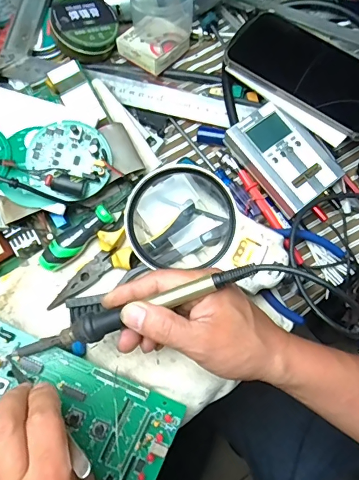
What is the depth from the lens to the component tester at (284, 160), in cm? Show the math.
Edge pixels: (246, 116), (316, 197)
True size parallel to the image plane ≈ 10.5 cm
Size in pixels = sqrt((316 - 246)^2 + (197 - 116)^2) = 107 px
Focal length ≈ 420 px
Distance = focal length * true size / size in pixels = 420 * 10.5 / 107 = 41.2 cm
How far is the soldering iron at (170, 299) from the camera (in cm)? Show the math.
Edge pixels: (6, 357), (256, 272)
True size parallel to the image plane ≈ 20.3 cm
Size in pixels = sqrt((256 - 6)^2 + (357 - 272)^2) = 264 px
Distance = focal length * true size / size in pixels = 420 * 20.3 / 264 = 32.3 cm
